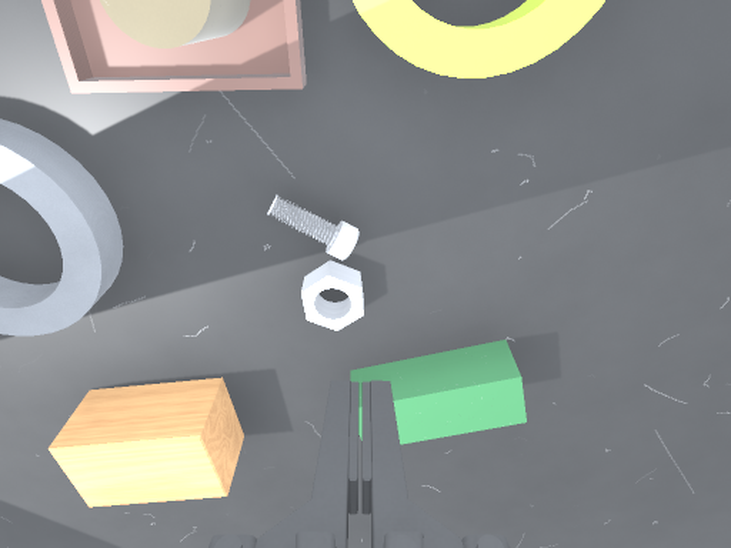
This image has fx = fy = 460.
estimated depth of the nut located at column 329, row 308	264 mm
the block located at column 450, row 391 observed depth	262 mm
depth of pixel column 380, row 57	204 mm
camera range to the bolt located at column 317, row 227	232 mm
pixel column 13, row 493 camera depth	362 mm
estimated depth of pixel column 147, row 210	241 mm
pixel column 164, row 493 camera distance	285 mm
